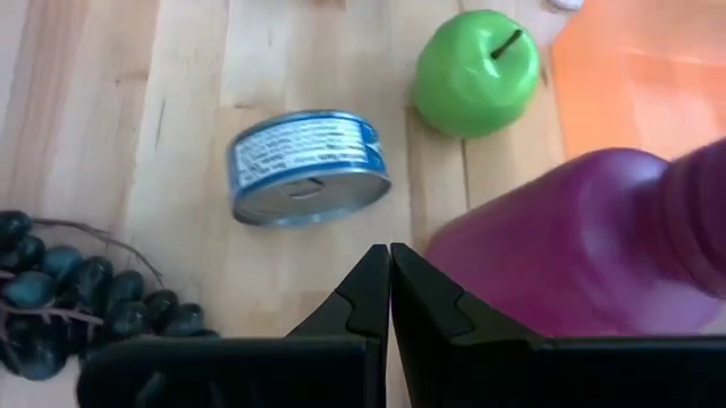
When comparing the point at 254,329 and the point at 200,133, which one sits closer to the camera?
the point at 254,329

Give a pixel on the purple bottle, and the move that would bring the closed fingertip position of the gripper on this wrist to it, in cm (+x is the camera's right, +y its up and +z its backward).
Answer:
(567, 249), offset (5.9, 0.2, -1.4)

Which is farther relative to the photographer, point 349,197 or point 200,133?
point 200,133

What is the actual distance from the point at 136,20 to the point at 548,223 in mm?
284

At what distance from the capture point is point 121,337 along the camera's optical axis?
0.17 m

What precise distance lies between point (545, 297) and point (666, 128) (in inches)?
11.75

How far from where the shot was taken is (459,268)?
197 millimetres

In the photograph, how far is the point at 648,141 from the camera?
320mm

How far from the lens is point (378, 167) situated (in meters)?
0.18

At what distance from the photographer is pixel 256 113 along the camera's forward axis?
252 millimetres

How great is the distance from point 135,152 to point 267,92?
3.64 inches

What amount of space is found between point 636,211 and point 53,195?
0.931 feet

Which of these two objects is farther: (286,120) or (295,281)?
(295,281)

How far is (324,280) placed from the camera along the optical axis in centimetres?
23.3

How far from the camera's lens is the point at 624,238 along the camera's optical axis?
0.377ft

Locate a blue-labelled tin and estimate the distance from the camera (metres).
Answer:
(306,167), 0.161 metres

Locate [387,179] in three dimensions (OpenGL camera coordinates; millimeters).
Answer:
(13, 11, -190)

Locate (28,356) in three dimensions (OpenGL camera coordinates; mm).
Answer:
(-151, -71, -166)

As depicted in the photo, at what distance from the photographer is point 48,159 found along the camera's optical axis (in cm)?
21.7
